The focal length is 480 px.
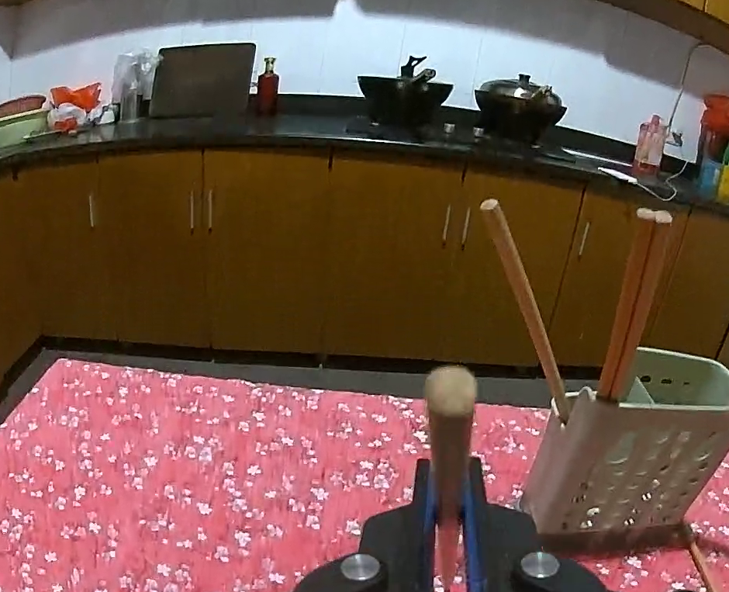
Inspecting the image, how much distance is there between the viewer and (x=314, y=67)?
1.737 m

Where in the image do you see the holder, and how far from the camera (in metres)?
[636, 463], 0.248 metres

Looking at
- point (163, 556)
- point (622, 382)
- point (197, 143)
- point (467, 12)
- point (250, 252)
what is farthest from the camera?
point (467, 12)

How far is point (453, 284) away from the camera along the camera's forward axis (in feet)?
4.848

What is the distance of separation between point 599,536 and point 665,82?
2.119 metres

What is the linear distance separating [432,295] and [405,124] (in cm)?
57.2

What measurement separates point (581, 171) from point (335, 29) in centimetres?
109.0

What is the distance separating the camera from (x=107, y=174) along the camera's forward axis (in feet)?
4.391

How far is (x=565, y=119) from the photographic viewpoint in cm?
177.4

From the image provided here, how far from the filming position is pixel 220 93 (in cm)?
172.7

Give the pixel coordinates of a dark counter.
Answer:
(294,127)

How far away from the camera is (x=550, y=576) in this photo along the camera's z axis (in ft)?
0.213

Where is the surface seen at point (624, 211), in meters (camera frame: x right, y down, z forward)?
(0.817, -0.295, 1.352)

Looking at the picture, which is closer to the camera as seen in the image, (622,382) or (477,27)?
(622,382)

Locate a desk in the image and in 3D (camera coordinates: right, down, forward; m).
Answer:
(139,472), at (-0.190, 0.134, 0.340)

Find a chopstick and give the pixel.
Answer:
[447, 440]

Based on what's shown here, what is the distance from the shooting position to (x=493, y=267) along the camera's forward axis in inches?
57.19

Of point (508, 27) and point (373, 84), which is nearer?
point (373, 84)

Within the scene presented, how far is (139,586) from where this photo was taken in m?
0.246

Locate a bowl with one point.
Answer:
(15, 119)

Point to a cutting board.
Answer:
[205, 81]

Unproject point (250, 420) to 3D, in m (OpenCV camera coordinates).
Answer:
(-0.104, 0.107, 0.409)

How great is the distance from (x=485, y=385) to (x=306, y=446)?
1.278 meters
